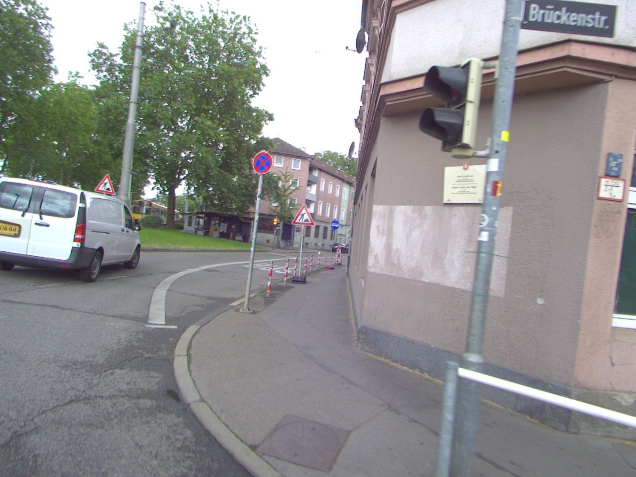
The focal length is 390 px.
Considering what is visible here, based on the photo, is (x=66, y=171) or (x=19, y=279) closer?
(x=19, y=279)

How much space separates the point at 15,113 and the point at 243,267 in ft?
111

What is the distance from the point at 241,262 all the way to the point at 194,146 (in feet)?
43.9

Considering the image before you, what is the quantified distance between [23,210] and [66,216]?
0.73 metres

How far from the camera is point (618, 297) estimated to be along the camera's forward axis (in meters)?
3.59

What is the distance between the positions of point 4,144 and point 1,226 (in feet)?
178

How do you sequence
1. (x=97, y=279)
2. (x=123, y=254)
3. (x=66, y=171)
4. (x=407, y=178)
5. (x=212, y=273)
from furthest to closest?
(x=66, y=171), (x=212, y=273), (x=123, y=254), (x=97, y=279), (x=407, y=178)

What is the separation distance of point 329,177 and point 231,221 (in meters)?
23.2

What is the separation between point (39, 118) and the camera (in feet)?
150

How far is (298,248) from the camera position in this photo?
47.3 m

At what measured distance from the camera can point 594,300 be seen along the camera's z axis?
3532 millimetres

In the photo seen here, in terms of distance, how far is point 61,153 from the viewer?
65608 mm

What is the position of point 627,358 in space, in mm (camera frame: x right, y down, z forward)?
(2856, 1070, 3555)

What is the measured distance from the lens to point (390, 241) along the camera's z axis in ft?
16.6

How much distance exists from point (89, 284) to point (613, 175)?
8.82 m

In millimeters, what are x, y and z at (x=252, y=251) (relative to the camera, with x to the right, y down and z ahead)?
(-5234, 982, 31468)

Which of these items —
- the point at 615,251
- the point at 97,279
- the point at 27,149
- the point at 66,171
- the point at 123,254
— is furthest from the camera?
the point at 66,171

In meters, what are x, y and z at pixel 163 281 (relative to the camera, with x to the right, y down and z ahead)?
(-3.98, 1.07, 10.14)

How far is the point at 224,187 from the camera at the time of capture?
36819mm

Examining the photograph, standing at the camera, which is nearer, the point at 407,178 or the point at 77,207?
the point at 407,178

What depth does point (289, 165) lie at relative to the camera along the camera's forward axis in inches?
2270

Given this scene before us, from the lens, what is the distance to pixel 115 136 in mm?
30159

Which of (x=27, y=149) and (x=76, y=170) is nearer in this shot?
(x=27, y=149)
